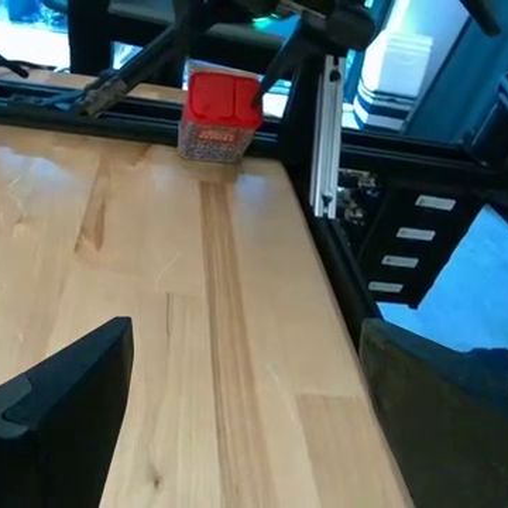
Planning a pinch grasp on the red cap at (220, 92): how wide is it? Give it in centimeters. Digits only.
5.7
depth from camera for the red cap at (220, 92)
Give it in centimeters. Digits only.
41.2
